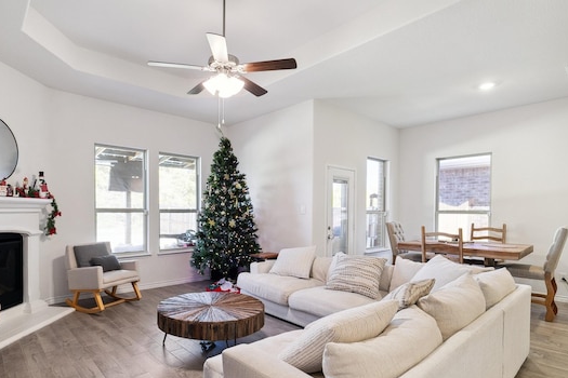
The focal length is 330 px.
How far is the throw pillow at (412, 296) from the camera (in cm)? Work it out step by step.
Edge pixels: (391, 299), (433, 278)
Physical span ≈ 26.7 cm
Span in the image = √((433 − 391)² + (299 − 278)²) = 47 px
Depth = focal length × physical span ÷ span in the image = 330 × 26.7 ÷ 47 = 187.5 cm
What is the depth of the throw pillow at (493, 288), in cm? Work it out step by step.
Edge pixels: (480, 272), (492, 306)
Physical span ≈ 25.6 cm
Span in the image = √((492 − 480)² + (306 − 272)²) = 36 px
Depth = focal length × physical span ÷ span in the image = 330 × 25.6 ÷ 36 = 234.7 cm
